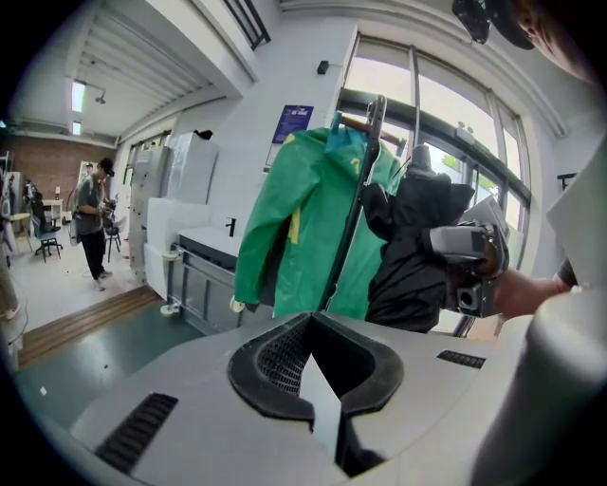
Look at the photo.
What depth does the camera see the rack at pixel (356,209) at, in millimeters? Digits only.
283
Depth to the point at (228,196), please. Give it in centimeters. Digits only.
134.1
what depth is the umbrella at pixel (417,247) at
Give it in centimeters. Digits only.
10.5
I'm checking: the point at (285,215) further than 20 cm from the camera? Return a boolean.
True
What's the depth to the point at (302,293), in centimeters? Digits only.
41.7
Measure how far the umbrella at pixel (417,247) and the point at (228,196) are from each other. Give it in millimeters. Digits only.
1605
